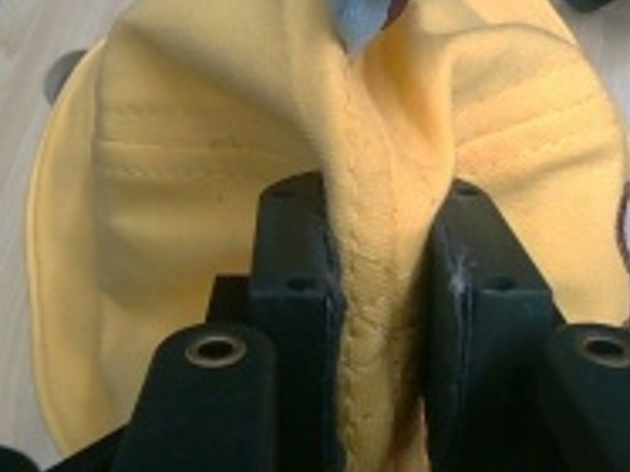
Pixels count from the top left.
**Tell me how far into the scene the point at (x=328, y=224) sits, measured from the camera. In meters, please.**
The depth is 0.093 m.

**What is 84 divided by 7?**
12

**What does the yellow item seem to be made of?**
Woven fabric, perhaps cotton

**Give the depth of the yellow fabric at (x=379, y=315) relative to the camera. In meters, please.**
I'd say 0.092 m.

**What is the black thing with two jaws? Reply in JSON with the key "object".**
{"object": "gripper"}

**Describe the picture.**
A black robotic gripper is pinching a fold of a yellow, stitched fabric item, possibly a hat, above a pale surface.

